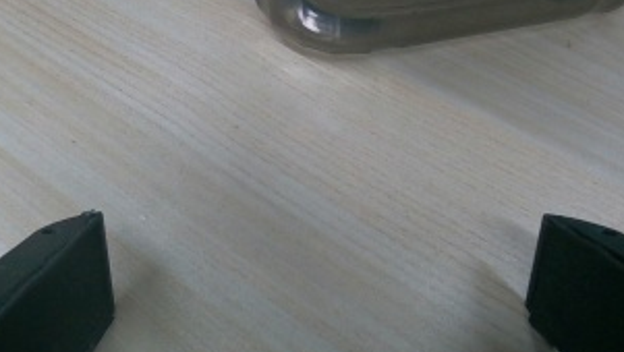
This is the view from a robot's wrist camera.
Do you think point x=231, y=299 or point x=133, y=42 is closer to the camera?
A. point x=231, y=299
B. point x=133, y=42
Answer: A
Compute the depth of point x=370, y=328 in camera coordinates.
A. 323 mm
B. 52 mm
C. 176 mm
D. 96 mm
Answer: D
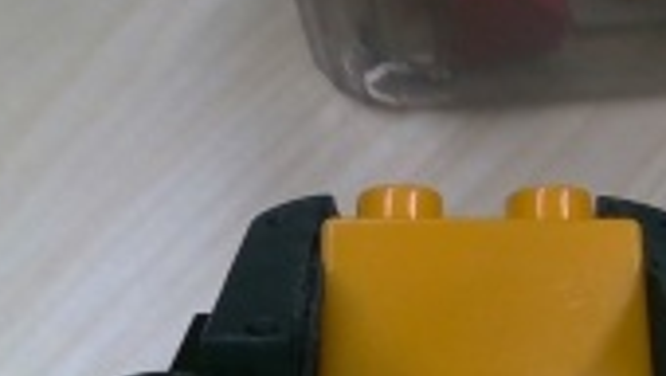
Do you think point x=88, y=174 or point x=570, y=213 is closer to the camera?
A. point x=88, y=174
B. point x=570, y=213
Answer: B
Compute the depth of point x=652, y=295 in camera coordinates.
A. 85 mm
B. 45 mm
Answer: A
